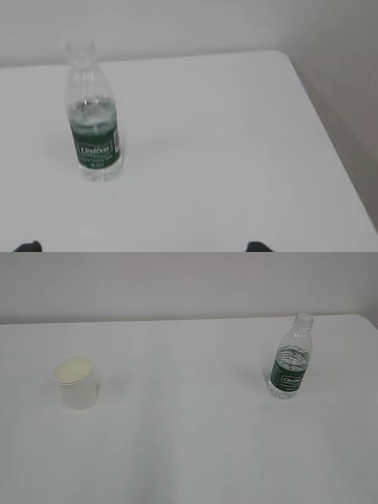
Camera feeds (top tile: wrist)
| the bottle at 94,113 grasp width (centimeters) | 5.5 |
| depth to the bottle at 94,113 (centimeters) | 45.3 |
